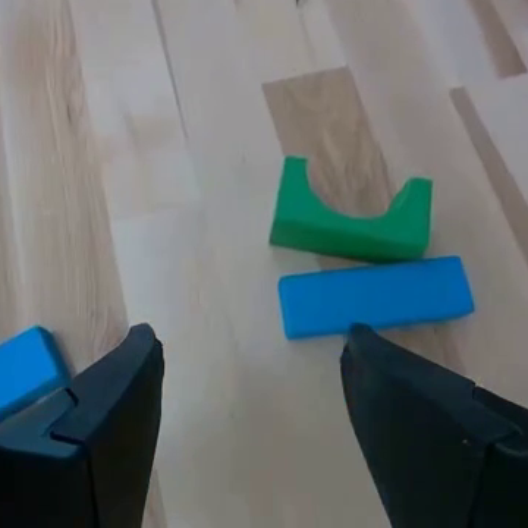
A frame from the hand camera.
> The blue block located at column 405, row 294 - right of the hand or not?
Yes
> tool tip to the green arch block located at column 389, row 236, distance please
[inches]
Estimated at 4.0 inches.
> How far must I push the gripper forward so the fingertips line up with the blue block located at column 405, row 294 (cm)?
7.9 centimeters forward.
